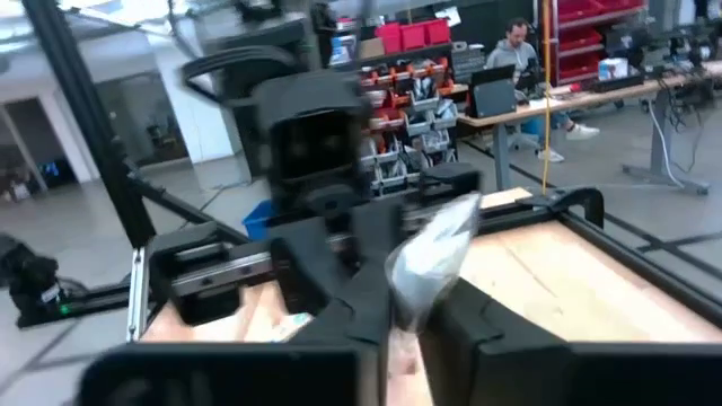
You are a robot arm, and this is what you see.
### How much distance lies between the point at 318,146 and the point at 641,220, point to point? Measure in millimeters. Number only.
2588

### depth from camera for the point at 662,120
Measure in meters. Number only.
2.413

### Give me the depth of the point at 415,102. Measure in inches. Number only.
82.7

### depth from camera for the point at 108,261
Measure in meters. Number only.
3.020

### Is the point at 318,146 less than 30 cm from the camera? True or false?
True

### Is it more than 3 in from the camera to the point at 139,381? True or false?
False

